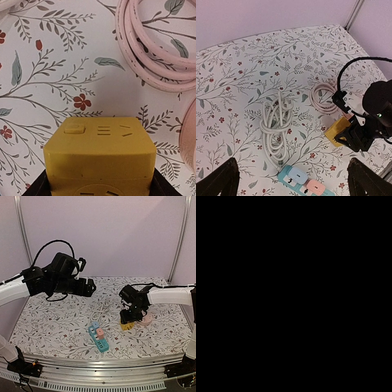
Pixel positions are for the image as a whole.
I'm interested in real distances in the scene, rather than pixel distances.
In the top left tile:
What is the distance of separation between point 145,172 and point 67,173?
0.129ft

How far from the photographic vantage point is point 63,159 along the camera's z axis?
7.0 centimetres

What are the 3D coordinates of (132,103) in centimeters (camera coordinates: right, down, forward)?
(2.8, 0.4, 12.5)

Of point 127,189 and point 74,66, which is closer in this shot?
point 127,189

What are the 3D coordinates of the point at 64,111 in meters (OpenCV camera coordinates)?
(-0.028, 0.011, 0.130)

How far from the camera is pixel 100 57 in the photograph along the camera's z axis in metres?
0.121

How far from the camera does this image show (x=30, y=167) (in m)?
0.143

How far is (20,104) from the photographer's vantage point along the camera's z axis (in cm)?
13.2

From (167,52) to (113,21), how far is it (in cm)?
5.2

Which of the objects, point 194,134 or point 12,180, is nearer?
point 194,134

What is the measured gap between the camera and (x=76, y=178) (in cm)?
7.1

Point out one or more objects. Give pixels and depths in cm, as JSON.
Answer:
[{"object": "yellow cube plug", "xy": [99, 155], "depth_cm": 6.9}]

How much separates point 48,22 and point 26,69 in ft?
0.151

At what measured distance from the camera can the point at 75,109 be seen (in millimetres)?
129

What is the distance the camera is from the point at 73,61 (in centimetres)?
12.3

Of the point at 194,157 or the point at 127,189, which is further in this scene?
the point at 194,157

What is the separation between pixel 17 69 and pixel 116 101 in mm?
93

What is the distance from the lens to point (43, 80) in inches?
4.99
